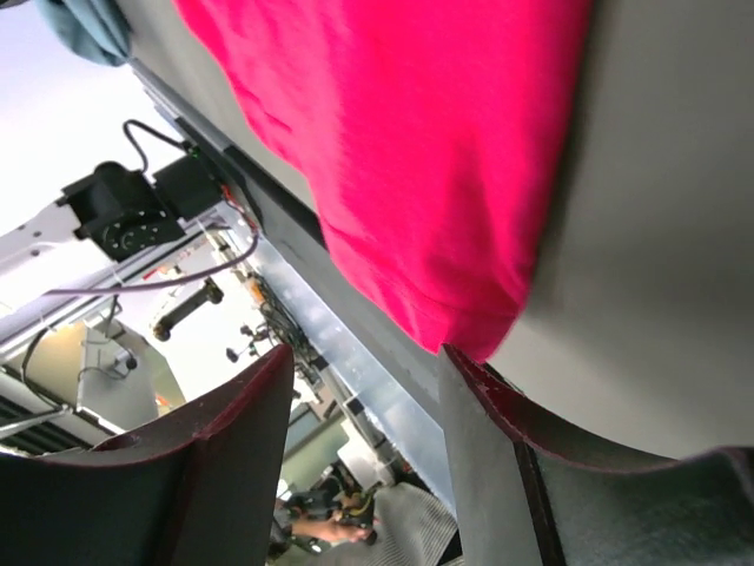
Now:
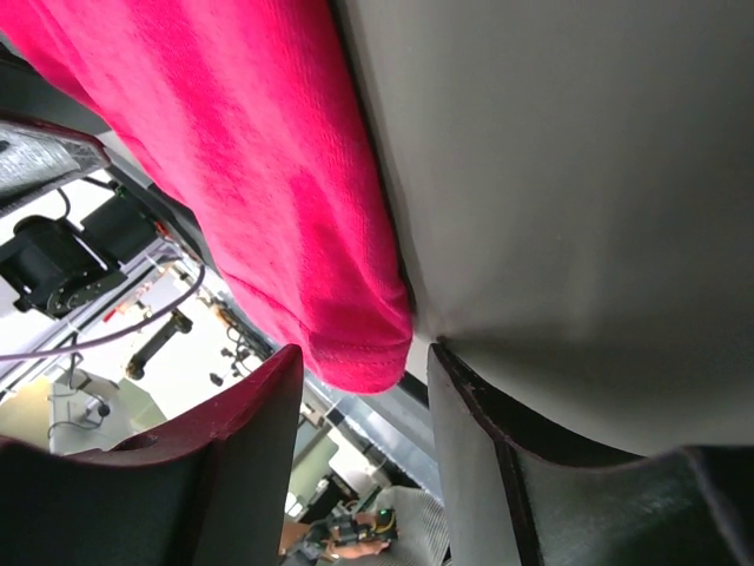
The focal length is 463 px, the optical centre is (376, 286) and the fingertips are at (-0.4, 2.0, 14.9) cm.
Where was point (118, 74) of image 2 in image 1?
[281, 19]
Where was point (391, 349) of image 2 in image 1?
[498, 320]
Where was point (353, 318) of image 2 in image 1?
[470, 283]
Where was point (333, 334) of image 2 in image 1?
[445, 297]
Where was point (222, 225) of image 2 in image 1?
[351, 178]
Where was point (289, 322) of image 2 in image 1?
[394, 282]
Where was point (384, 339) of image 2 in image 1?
[495, 308]
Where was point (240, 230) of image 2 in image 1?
[369, 184]
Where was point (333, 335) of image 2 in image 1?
[445, 298]
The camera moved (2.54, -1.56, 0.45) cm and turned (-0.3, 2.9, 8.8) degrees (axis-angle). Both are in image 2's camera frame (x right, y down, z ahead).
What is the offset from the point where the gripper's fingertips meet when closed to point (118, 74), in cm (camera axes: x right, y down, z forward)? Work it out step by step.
Match in image 1: (281, 19)
Lens distortion: small
Without the rotation = (281, 19) rotated by (0.3, -2.9, -8.8) degrees = (215, 32)
Shift in x = 215 - 118 = 97 px
Pixels from centre = 215 - 376 = -161 px
Depth = (focal length * move right - pixels from centre * move ahead) / shift = (463 * 2.54 - (-161) * 0.45) / 97 = (1176.02 - (-72.45)) / 97 = 1248.47 / 97 = 12.9 cm
Right of the camera = (x - centre x) * depth / focal length = (118 - 376) * 12.9 / 463 = -7.2 cm
Down from the camera = (y - centre y) * depth / focal length = (74 - 286) * 12.9 / 463 = -5.9 cm
From the fingertips = (right, down, depth) - fingertips = (-7.2, -5.9, 12.9) - (-0.4, 2.0, 14.9) = (-6.8, -7.9, -2.0) cm
Is that point where the fingertips would close? no
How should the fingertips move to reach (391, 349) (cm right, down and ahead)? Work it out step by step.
Match in image 1: (498, 320)
Lens distortion: small
Without the rotation = (498, 320) rotated by (0.3, -2.9, -8.8) degrees = (477, 300)
Shift in x = 477 - 391 = 86 px
Pixels from centre = 477 - 376 = 101 px
Depth = (focal length * move right - pixels from centre * move ahead) / shift = (463 * 2.54 - 101 * 0.45) / 86 = (1176.02 - 45.45) / 86 = 1130.57 / 86 = 13.1 cm
Right of the camera = (x - centre x) * depth / focal length = (391 - 376) * 13.1 / 463 = 0.4 cm
Down from the camera = (y - centre y) * depth / focal length = (349 - 286) * 13.1 / 463 = 1.8 cm
From the fingertips = (right, down, depth) - fingertips = (0.4, 1.8, 13.1) - (-0.4, 2.0, 14.9) = (0.8, -0.2, -1.8) cm
Is that point where the fingertips would close? maybe
